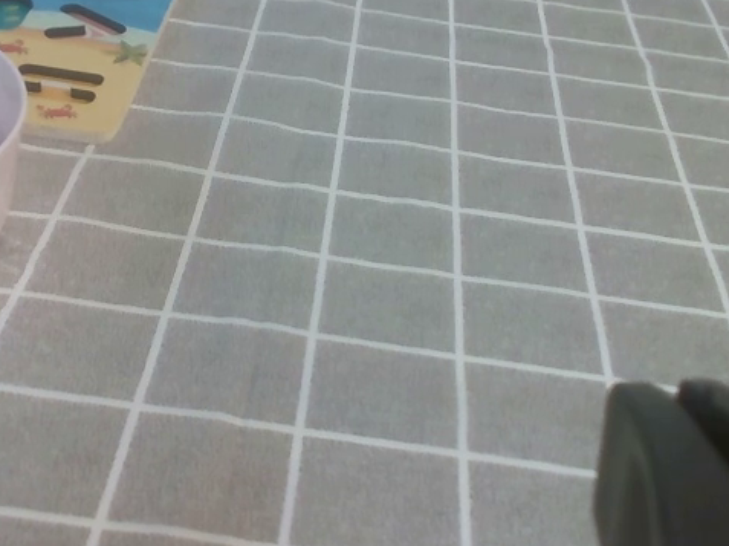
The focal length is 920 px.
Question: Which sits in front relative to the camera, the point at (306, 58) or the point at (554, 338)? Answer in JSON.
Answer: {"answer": "point at (554, 338)"}

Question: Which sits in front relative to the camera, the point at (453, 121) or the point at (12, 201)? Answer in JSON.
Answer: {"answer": "point at (12, 201)"}

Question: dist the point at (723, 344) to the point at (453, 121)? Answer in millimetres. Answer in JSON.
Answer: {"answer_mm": 155}

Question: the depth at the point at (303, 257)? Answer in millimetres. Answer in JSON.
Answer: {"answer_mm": 335}

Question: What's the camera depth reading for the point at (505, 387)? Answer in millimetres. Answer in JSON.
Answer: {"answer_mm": 300}

